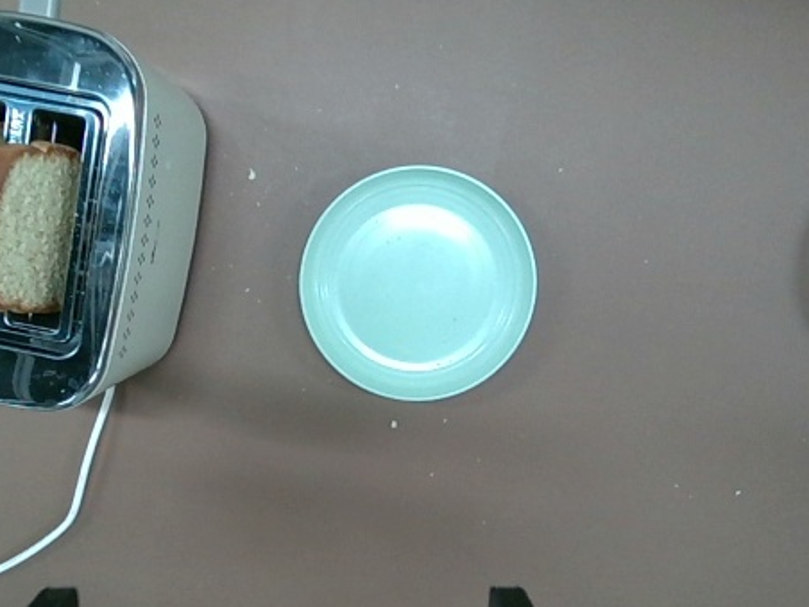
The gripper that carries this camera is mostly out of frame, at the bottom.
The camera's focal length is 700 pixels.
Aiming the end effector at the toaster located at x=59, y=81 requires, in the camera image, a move up.
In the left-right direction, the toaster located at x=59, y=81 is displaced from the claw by 15.6 cm to the left.
